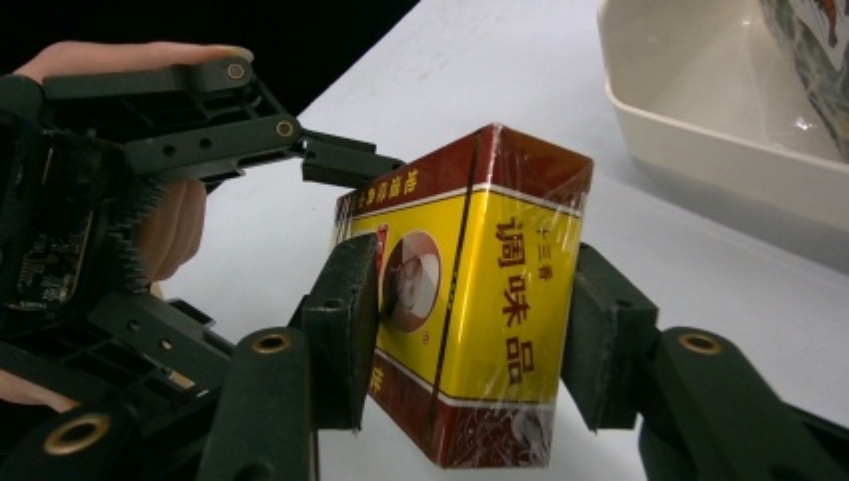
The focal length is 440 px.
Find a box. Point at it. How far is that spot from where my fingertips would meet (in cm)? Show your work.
Where the fingertips would meet: at (457, 273), depth ≈ 11.2 cm
Box: at (473, 213), depth ≈ 8.5 cm
Ahead = object depth - fingertip depth = 8.5 - 11.2 = -2.7 cm
Right of the fingertips ≈ 0.1 cm
Down from the fingertips ≈ -1.4 cm
Total distance = √(ahead² + right² + down²) = √((-2.7)² + 0.1² + (-1.4)²) = 3.0 cm
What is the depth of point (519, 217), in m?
0.09
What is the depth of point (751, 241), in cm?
20.4
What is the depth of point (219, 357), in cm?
12.6
